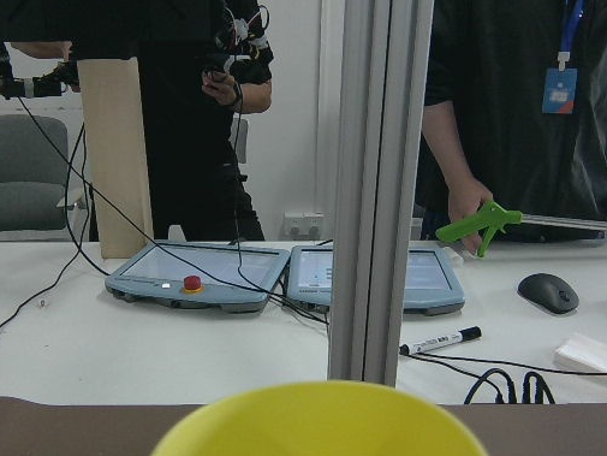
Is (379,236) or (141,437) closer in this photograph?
(379,236)

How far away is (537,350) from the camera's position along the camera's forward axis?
854 mm

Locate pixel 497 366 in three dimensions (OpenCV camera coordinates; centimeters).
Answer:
(27.4, 19.7, 80.9)

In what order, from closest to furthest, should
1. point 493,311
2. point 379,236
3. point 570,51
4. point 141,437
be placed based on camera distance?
point 379,236
point 141,437
point 493,311
point 570,51

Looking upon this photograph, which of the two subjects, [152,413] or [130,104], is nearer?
[152,413]

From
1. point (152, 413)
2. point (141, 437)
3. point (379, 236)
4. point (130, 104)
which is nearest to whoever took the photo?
point (379, 236)

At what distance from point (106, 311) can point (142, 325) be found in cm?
8.5

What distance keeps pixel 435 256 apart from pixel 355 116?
27.81 inches

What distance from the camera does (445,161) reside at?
120.5 centimetres

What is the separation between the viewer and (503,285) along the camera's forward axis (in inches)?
41.72

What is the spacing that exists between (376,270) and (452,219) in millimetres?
749

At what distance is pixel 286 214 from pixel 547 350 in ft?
5.737

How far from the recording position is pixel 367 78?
1.407 feet

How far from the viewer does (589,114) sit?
1179 mm

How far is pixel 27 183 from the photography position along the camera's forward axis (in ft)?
6.733

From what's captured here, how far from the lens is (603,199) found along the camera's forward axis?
1.254 metres

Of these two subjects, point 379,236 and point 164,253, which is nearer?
point 379,236

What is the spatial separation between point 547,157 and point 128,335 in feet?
2.985

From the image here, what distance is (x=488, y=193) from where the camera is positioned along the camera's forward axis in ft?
3.820

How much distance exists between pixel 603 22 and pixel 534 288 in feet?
1.884

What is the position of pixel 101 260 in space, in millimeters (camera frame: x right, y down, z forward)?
(-417, 67, 1133)

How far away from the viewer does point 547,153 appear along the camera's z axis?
119.8cm

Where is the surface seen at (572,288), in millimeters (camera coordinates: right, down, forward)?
(495, 111, 1057)
